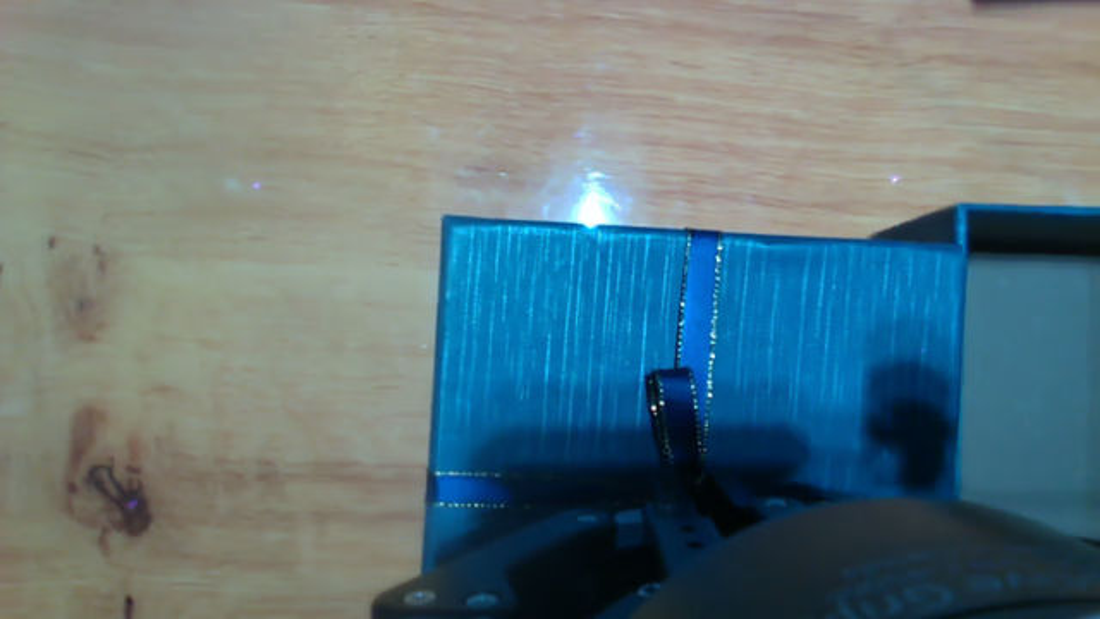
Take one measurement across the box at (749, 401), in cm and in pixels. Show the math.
Actual size ~ 11.4 cm
Endpoints: (436, 392), (958, 407)
Size in pixels = sqrt((958 - 436)**2 + (407 - 392)**2) = 522 px
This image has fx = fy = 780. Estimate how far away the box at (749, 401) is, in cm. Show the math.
Depth = focal length * actual size / size in pixels = 780 * 11.4 / 522 = 17.0 cm
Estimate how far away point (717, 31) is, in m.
0.337
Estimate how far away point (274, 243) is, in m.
0.331
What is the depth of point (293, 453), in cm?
32.7
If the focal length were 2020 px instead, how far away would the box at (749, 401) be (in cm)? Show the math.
Depth = focal length * actual size / size in pixels = 2020 * 11.4 / 522 = 44.1 cm
